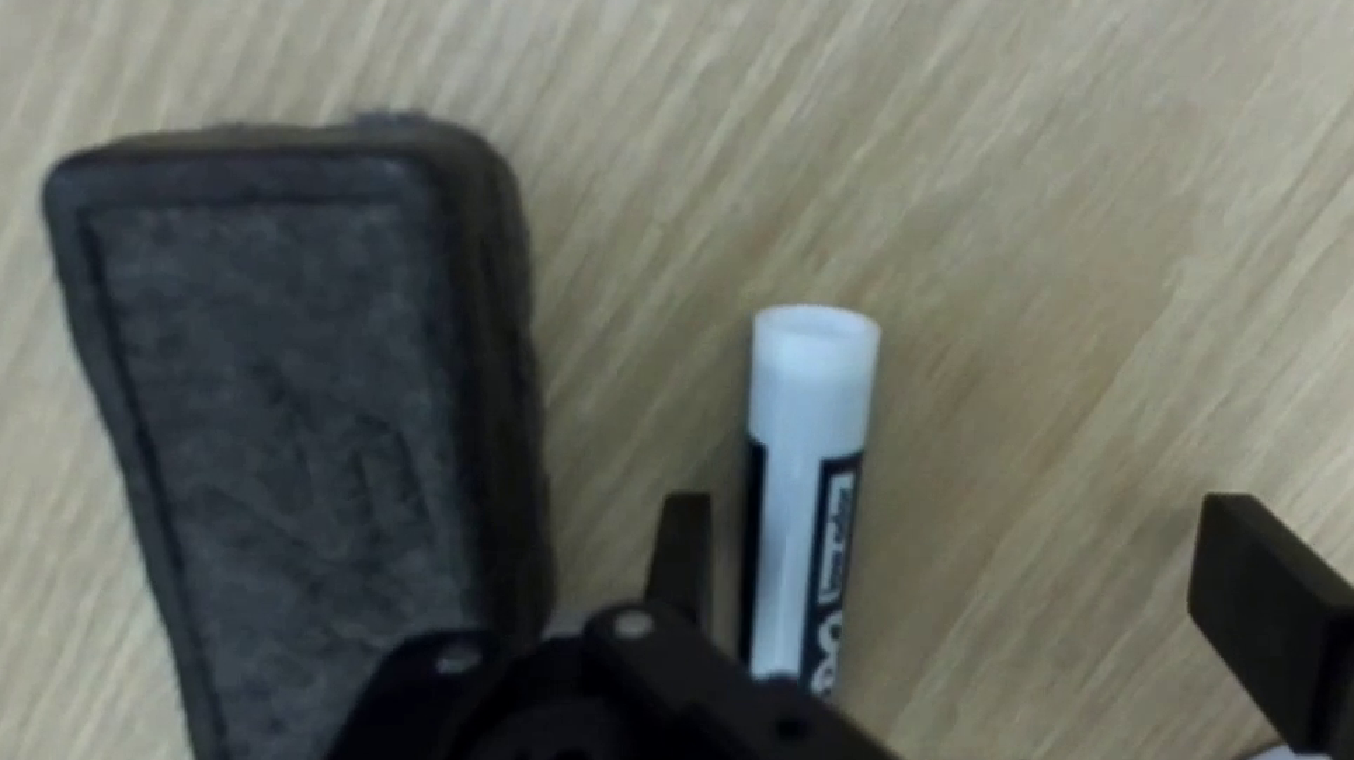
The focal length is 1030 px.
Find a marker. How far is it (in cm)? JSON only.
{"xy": [813, 480], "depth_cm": 14.9}
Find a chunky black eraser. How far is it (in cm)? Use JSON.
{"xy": [289, 480], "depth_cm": 13.0}
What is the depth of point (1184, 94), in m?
0.147
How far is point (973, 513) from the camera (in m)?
0.169
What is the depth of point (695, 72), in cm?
14.2
